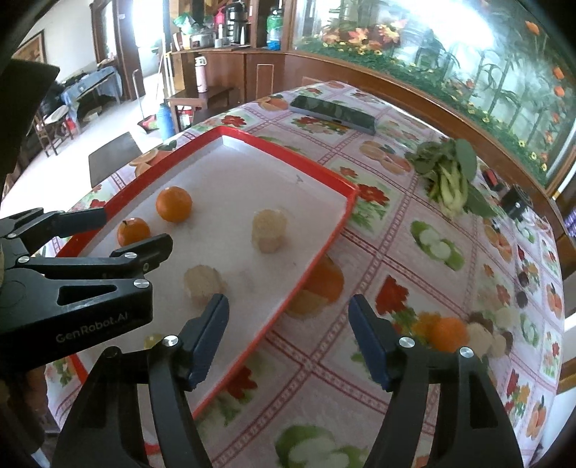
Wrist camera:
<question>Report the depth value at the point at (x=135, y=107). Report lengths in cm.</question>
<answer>203.4 centimetres</answer>
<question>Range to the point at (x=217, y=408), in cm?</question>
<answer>12.0 centimetres</answer>
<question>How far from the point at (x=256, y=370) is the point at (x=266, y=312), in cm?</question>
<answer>4.6 centimetres</answer>
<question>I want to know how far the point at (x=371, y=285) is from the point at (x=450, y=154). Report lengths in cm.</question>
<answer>27.9 centimetres</answer>
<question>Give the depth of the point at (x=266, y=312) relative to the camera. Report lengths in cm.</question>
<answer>16.4 centimetres</answer>
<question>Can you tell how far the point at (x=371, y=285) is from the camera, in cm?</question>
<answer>18.5 centimetres</answer>
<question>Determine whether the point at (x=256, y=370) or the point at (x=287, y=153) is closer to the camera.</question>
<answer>The point at (x=256, y=370)</answer>
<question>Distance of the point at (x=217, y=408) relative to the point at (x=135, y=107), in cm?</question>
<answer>331.2 centimetres</answer>
